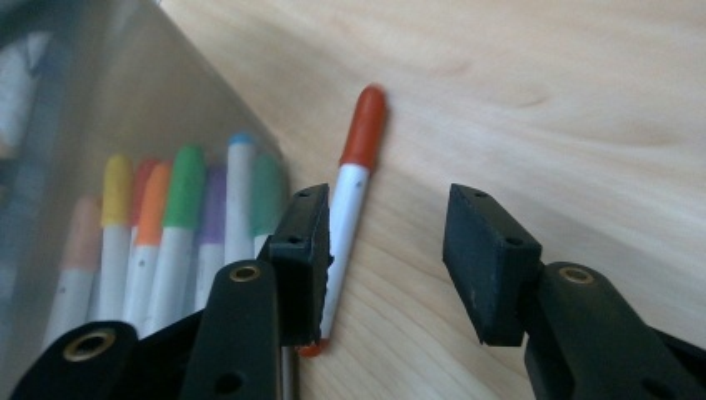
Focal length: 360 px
* **the red cap at (372,109) grip opening:** 0.015 metres
